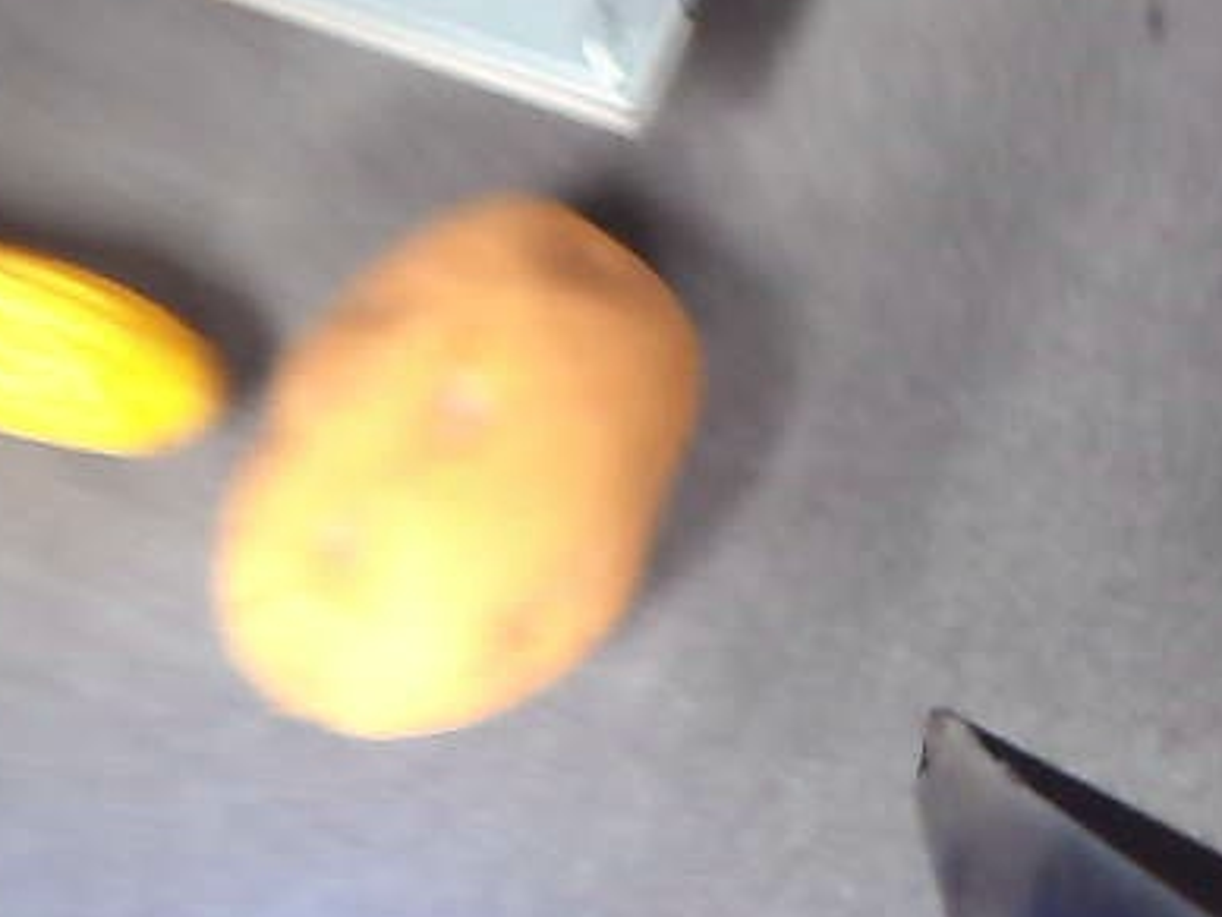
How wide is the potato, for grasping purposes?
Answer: Close to 6.6 centimeters.
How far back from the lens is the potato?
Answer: Estimated at 20.6 centimeters.
